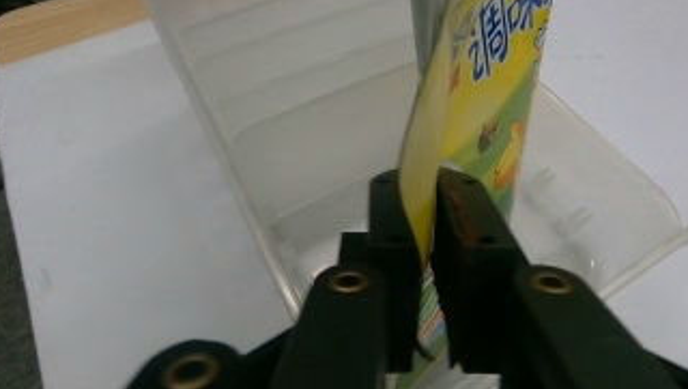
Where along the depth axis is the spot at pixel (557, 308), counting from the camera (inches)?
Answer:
2.5
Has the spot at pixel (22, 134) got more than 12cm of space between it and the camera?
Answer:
yes
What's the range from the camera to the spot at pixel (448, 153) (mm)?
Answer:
111
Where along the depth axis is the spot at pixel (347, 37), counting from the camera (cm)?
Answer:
26.2
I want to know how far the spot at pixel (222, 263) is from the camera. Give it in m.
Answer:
0.220
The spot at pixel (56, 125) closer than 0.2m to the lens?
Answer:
no
